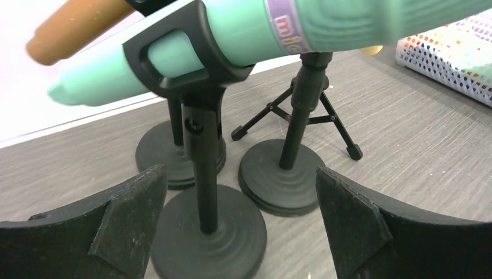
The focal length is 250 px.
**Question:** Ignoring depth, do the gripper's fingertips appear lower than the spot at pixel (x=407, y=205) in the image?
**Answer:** No.

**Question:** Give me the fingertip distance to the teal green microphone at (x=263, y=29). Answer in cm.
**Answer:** Roughly 8.6 centimeters.

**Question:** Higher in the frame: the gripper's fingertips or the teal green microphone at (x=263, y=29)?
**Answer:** The teal green microphone at (x=263, y=29).

